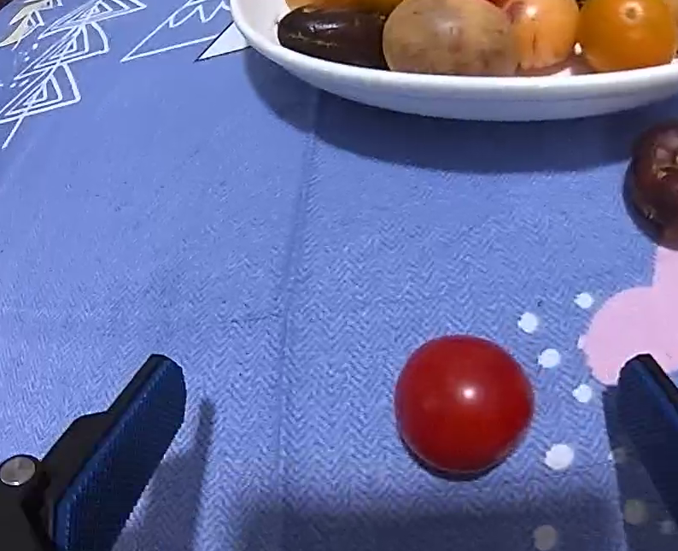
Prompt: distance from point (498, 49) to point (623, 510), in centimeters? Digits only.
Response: 13.6

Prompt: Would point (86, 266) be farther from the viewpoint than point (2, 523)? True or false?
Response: true

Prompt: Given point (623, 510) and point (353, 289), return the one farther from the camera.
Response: point (353, 289)

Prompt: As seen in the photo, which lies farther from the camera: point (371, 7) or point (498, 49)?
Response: point (371, 7)

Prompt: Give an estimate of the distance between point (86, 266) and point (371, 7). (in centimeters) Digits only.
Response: 14.8

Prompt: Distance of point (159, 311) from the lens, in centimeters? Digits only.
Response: 16.4

